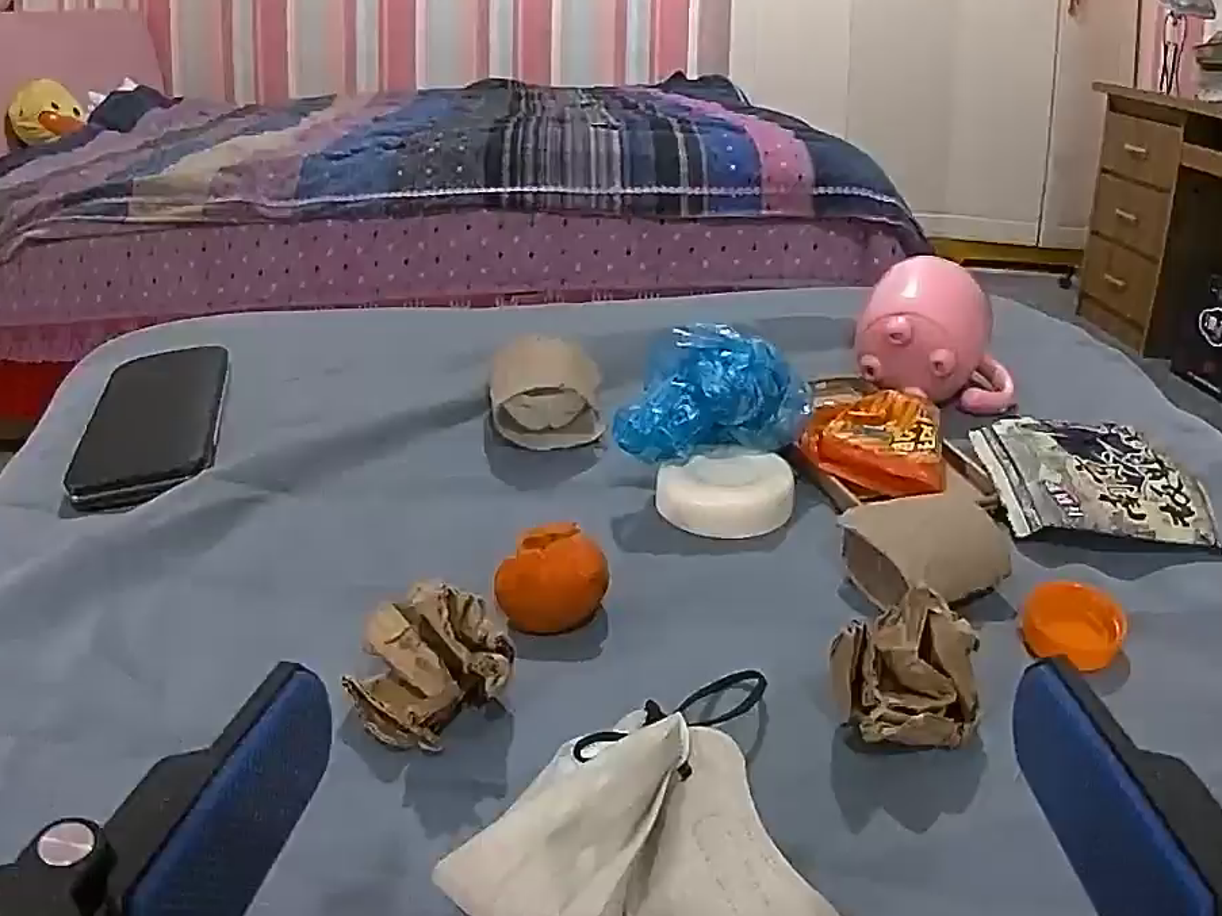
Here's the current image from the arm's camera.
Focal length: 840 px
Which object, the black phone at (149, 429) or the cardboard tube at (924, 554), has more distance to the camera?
the black phone
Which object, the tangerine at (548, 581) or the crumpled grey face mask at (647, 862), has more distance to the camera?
the tangerine
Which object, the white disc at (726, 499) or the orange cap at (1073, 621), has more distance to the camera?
the white disc
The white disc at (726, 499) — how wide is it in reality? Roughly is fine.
2 in
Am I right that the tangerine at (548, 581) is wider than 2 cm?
yes
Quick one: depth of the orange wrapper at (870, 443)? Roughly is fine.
15 in
